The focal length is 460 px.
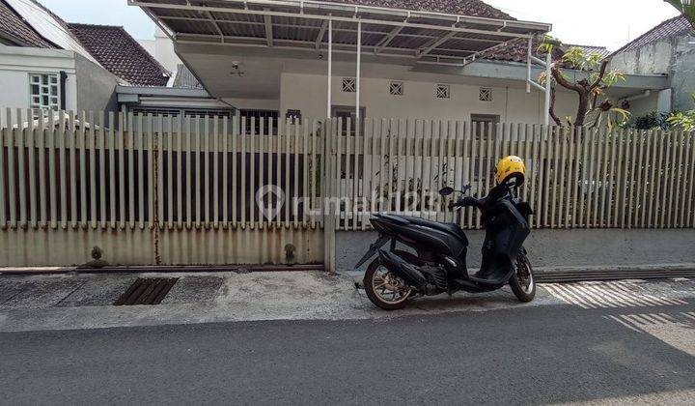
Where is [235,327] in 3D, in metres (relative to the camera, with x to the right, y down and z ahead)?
(-1.04, 1.15, 4.29)

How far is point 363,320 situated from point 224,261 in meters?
2.52

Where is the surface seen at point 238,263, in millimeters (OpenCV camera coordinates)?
(-1474, 819, 6289)

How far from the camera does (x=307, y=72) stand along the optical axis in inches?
379

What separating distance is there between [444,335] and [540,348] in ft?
2.59

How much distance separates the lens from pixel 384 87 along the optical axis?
33.4ft

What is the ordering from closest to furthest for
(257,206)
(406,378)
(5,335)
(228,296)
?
(406,378) < (5,335) < (228,296) < (257,206)

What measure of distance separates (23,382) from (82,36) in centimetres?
1796

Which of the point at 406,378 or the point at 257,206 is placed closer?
the point at 406,378

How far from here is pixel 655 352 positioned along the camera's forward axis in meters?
3.80

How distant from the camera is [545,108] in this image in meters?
7.39

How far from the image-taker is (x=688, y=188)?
7.07 metres

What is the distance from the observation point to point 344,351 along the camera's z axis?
377cm

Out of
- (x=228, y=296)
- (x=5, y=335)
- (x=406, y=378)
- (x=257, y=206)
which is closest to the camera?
(x=406, y=378)

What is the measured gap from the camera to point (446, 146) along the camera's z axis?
6473mm

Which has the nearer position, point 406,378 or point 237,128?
point 406,378

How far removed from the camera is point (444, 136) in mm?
6484

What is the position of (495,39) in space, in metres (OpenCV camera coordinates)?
(2.49, -2.75, 7.78)

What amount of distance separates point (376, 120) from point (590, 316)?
3.48m

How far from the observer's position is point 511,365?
3.52 meters

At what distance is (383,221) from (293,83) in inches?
226

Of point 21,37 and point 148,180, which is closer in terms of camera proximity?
point 148,180

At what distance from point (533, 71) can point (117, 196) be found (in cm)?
848
